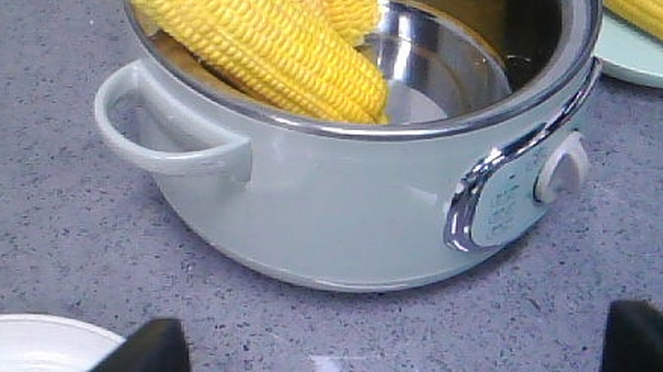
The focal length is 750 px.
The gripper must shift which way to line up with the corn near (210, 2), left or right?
I'm going with left.
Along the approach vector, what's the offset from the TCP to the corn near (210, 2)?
225 millimeters or so.
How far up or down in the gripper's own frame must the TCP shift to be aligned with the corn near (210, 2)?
Move the gripper 22 millimeters up.
